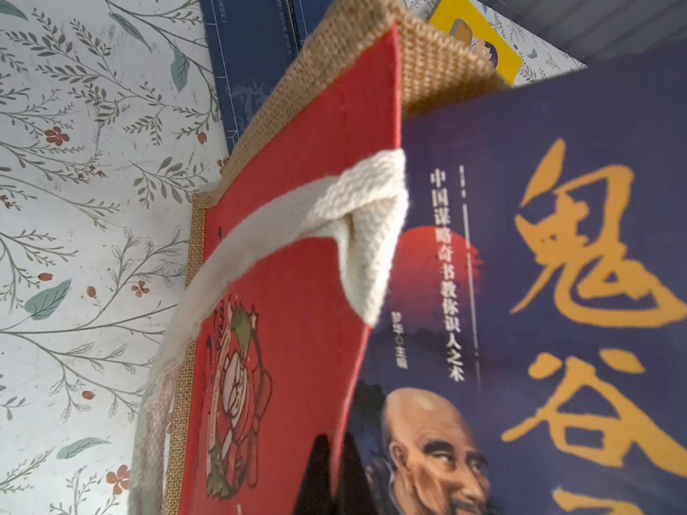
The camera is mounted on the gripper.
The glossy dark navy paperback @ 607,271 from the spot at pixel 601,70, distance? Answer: 0.038m
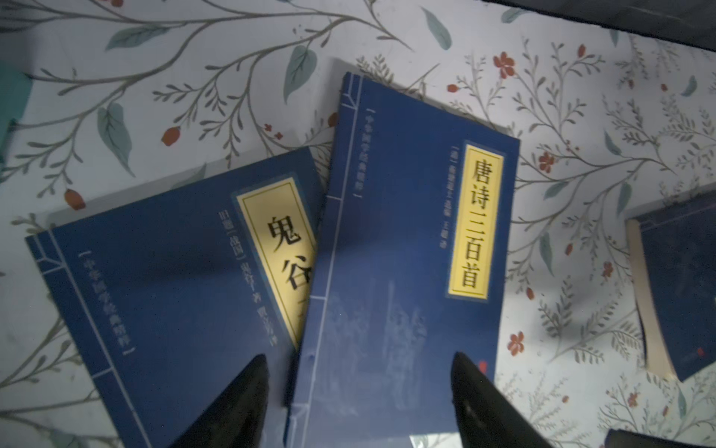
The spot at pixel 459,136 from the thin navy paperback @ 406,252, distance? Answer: 0.080m
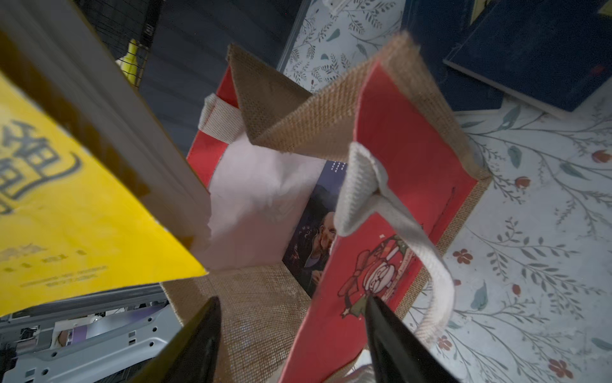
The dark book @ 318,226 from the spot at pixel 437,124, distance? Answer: 0.190m
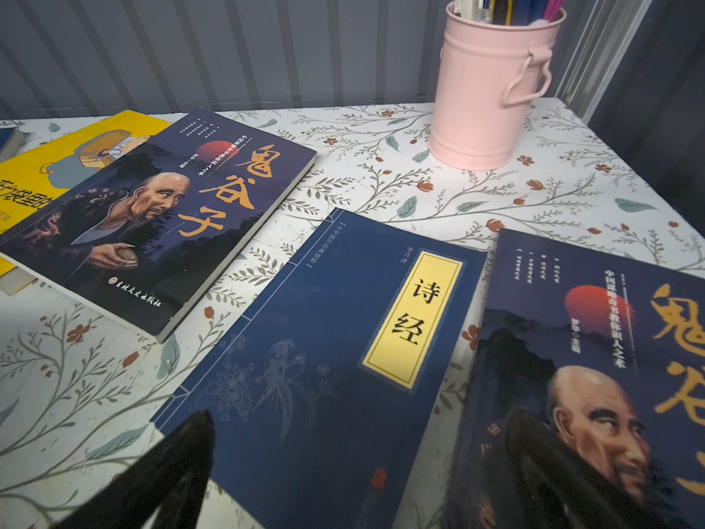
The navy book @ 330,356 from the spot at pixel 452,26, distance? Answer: 0.256m
